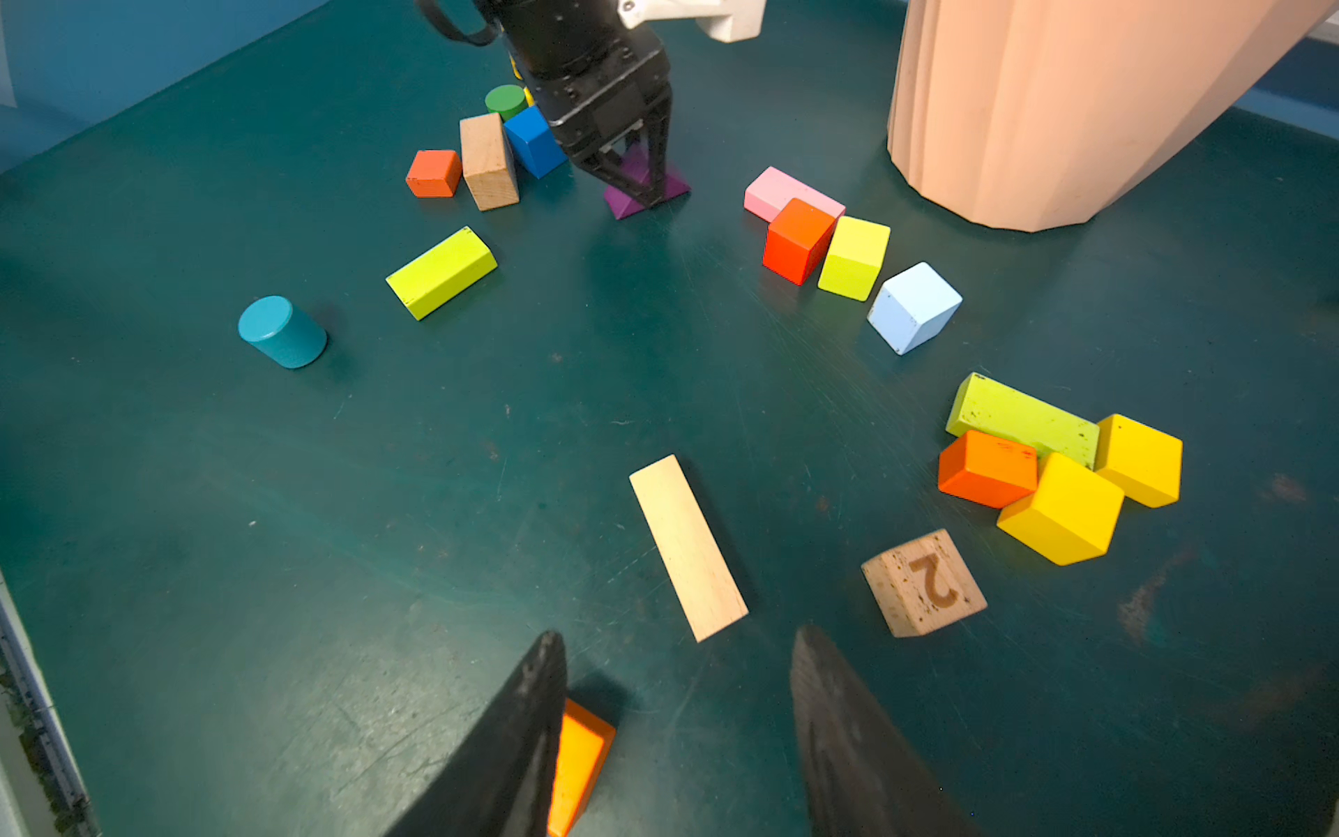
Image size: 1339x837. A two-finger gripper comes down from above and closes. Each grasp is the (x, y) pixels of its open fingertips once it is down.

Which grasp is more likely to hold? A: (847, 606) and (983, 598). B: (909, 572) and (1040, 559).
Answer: A

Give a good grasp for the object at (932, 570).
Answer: [[877, 683], [934, 505]]

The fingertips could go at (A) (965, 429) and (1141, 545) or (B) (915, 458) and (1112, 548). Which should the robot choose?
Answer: B

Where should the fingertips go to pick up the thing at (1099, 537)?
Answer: [[1002, 578], [1024, 432]]

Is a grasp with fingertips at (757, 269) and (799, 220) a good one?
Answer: Yes

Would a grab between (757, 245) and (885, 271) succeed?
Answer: Yes

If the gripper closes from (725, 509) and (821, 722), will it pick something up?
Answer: No

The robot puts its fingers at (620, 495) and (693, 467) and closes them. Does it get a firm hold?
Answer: Yes

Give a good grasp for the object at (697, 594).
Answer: [[640, 569], [727, 524]]

